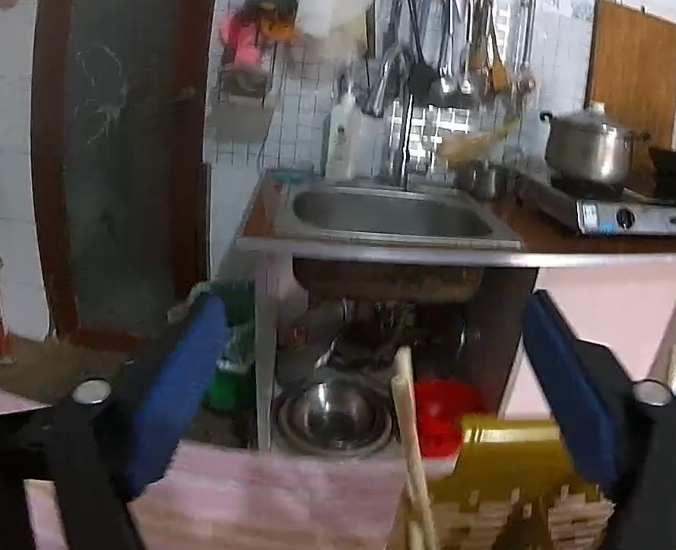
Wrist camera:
From the point at (x=233, y=371), how far is the point at (x=430, y=517) (millimeters)? Answer in a sentence.
A straight line from the point at (x=233, y=371) to the point at (x=430, y=517) would be 1041 millimetres long.
Depth estimate for the point at (x=430, y=517), please. Report lengths in millimeters. Answer in a sentence.
Judging by eye, the point at (x=430, y=517) is 201 millimetres from the camera.
In terms of depth, which comes first from the camera: the point at (x=542, y=484) or the point at (x=499, y=357)? Answer in a sentence.
The nearer to the camera, of the point at (x=542, y=484) and the point at (x=499, y=357), is the point at (x=542, y=484).
distance camera the point at (x=432, y=395)
Report lengths in millimeters. Answer in a sentence.
From the viewpoint of this photo, the point at (x=432, y=395) is 1246 millimetres away.
What distance is the point at (x=233, y=371) from the camera at (millimeters)? Answer in a sentence.
The picture puts the point at (x=233, y=371) at a depth of 1186 millimetres.
Need depth of the point at (x=243, y=370) from the camera. Report lengths in millimeters. Tell me briefly.
The point at (x=243, y=370) is at a depth of 1185 millimetres.
